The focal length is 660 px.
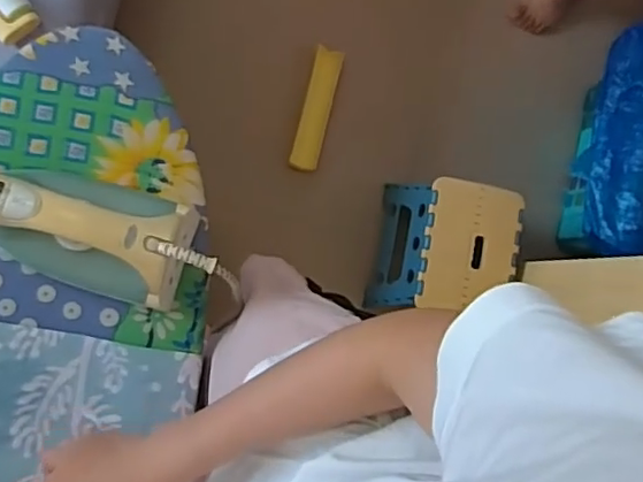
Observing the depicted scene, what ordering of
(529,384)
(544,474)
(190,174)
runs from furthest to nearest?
(190,174) > (529,384) > (544,474)

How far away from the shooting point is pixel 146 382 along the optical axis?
659 millimetres

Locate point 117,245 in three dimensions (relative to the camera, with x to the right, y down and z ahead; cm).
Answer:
(-18.0, 0.4, 57.1)

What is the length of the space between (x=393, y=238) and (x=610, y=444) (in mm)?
1171

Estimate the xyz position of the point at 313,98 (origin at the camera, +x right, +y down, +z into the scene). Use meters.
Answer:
(-0.018, -0.293, 1.365)

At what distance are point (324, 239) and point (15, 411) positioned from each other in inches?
30.99

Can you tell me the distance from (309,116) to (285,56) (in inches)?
5.02

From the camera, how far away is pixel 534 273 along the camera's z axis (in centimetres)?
122.3

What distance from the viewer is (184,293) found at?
68.9 centimetres

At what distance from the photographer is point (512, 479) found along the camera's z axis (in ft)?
0.753

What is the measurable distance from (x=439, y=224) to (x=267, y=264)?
22.27 inches

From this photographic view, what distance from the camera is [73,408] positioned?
64.2 cm

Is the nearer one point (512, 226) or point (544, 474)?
point (544, 474)

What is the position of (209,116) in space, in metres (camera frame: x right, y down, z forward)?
(-0.213, -0.236, 1.251)

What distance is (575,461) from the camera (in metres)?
0.213

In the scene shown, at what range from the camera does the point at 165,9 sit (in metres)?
1.216

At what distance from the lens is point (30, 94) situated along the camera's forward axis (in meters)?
0.658

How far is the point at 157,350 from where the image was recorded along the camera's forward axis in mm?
668

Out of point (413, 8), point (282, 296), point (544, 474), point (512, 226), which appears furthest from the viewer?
point (413, 8)

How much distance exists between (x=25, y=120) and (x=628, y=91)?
110.6 centimetres

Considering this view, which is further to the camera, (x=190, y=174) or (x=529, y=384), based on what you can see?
(x=190, y=174)

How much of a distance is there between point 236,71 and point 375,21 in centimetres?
32.0

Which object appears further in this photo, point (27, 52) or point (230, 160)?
point (230, 160)
